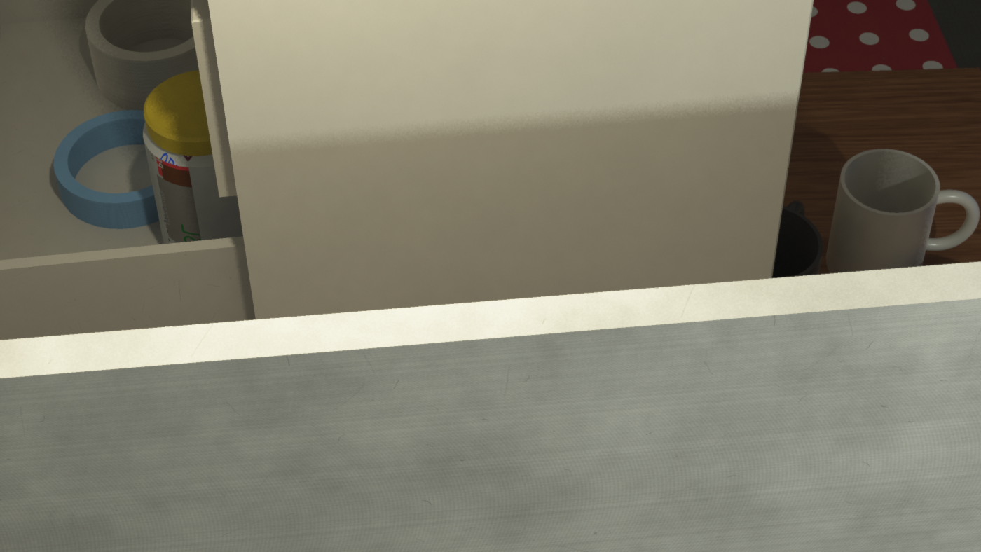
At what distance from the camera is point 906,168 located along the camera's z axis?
1.38 metres

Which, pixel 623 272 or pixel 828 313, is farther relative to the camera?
pixel 623 272

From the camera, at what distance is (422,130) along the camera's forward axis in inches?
38.62

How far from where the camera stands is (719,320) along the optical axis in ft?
2.33

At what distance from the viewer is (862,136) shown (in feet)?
4.97

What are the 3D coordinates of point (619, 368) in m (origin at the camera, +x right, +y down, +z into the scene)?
(0.052, 0.037, 0.724)

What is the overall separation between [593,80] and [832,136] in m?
0.59

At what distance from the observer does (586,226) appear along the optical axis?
41.36 inches

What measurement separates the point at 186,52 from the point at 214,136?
0.29m

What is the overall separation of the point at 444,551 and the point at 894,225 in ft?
2.09

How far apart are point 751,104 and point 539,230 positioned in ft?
0.47

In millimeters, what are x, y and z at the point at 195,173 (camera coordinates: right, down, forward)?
(-181, -63, 1108)

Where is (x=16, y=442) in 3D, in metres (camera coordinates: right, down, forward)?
(-0.189, 0.066, 0.719)

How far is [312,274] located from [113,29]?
371 mm

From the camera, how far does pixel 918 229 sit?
1.34 meters

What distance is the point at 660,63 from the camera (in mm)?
969

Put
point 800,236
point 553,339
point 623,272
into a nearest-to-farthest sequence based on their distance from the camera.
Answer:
point 553,339
point 623,272
point 800,236

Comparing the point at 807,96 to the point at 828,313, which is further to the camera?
the point at 807,96

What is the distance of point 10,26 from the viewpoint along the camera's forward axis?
1.37 meters

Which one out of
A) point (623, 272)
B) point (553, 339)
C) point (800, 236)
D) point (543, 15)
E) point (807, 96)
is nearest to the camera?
point (553, 339)

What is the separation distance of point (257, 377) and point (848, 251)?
0.76 m

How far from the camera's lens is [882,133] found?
4.977 ft

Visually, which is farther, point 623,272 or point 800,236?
point 800,236
